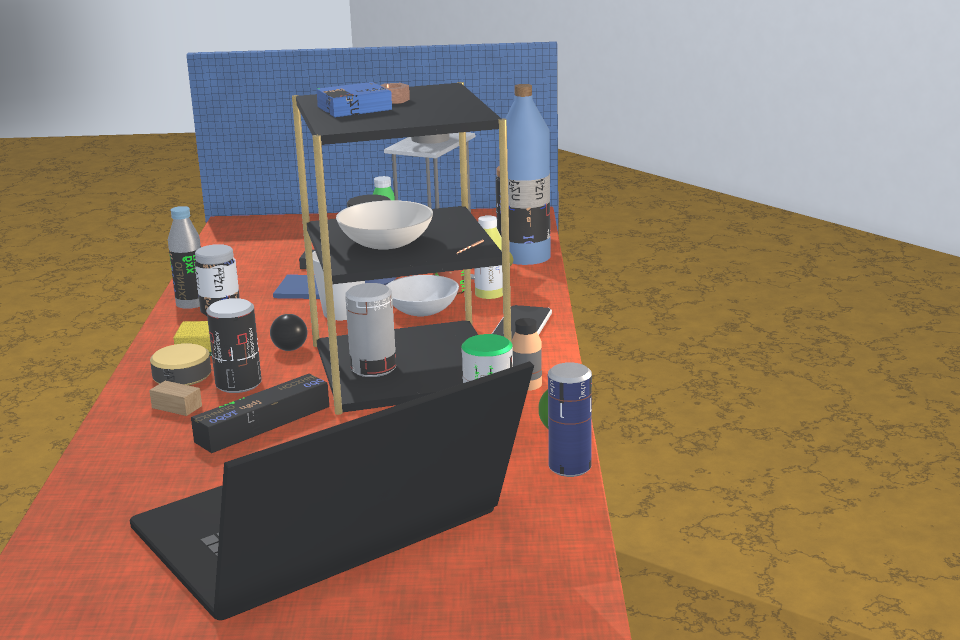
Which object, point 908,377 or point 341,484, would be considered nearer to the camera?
point 341,484

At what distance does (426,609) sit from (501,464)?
0.200 m

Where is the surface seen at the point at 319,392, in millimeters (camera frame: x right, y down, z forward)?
(-220, 99, 1764)

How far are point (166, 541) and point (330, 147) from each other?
125.4 centimetres

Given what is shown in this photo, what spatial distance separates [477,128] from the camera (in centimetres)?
166.5

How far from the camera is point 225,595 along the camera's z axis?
1306 mm

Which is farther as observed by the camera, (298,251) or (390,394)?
(298,251)

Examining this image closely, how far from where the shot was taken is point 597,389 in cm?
359.5

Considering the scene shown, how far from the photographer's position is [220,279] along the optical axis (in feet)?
6.798

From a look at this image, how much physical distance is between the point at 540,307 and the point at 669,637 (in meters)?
0.843

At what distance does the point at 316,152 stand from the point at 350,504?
498mm

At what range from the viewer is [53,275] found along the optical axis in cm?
459.1

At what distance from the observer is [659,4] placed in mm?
5269

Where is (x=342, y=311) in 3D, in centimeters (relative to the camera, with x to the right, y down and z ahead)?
(-22.1, -1.4, 206.8)

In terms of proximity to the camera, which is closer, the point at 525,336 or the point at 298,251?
the point at 525,336

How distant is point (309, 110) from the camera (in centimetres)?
174.8

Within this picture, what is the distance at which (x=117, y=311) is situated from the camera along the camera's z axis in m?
4.250

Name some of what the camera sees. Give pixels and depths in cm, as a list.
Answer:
- can (181, 364): 184.7 cm
